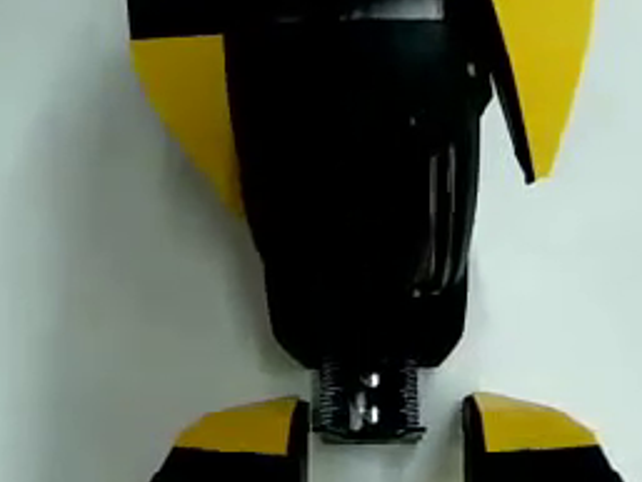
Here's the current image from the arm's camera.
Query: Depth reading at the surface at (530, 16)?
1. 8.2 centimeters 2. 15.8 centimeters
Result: 1. 8.2 centimeters
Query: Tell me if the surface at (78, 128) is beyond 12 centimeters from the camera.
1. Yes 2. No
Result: 1. Yes
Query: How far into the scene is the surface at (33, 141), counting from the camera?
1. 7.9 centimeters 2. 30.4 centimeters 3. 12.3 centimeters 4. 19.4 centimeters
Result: 4. 19.4 centimeters
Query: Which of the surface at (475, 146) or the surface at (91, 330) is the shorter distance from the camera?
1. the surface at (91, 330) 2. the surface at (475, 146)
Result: 2. the surface at (475, 146)
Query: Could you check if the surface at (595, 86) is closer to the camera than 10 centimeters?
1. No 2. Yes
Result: 1. No
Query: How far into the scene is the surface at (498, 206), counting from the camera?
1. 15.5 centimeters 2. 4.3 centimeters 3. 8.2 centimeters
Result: 1. 15.5 centimeters
